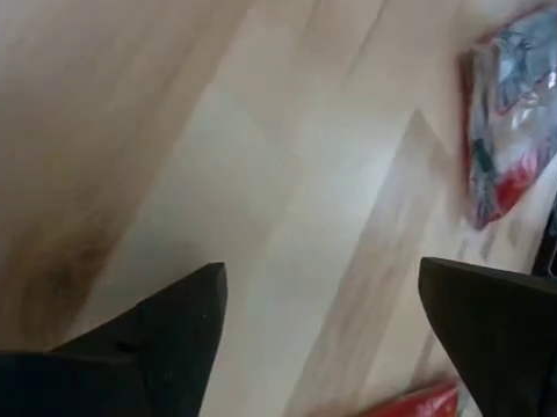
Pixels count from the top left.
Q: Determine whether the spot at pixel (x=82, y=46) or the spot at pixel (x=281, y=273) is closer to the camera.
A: The spot at pixel (x=82, y=46)
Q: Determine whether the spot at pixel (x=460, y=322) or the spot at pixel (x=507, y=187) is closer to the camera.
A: The spot at pixel (x=460, y=322)
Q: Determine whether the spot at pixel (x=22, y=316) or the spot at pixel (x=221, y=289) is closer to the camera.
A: The spot at pixel (x=22, y=316)
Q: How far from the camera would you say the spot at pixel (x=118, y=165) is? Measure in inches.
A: 3.6 inches
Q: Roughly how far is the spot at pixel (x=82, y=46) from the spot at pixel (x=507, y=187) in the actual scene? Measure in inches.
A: 9.4 inches
